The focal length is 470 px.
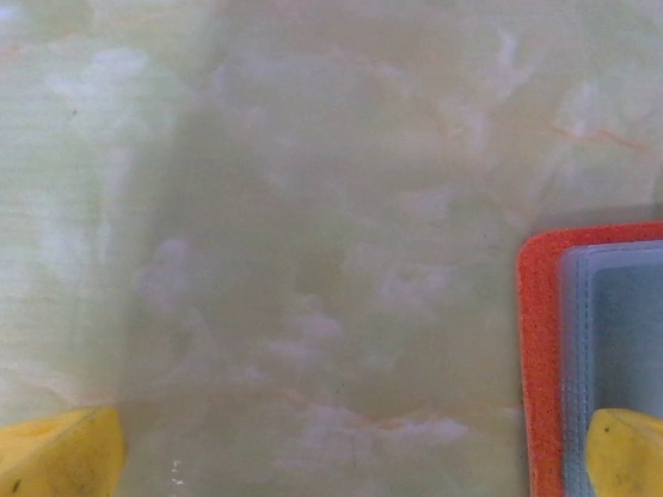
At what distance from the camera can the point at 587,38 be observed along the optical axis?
0.098 m

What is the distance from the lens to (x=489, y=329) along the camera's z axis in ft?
0.325

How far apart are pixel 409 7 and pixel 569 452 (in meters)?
0.099

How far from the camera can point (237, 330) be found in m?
0.096

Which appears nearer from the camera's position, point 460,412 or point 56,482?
point 56,482

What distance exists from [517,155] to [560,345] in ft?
0.134

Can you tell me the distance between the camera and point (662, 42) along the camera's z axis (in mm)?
99

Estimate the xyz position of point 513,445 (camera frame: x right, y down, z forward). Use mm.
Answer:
(40, 43, 100)

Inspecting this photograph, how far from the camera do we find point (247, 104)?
3.73 inches

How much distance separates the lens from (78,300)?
9.5 centimetres

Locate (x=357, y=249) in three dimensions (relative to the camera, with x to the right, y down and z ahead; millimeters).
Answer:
(5, 0, 97)

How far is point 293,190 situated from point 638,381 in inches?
3.23

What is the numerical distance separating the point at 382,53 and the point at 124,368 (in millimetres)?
83

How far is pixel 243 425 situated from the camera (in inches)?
3.82

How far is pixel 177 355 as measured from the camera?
96 millimetres
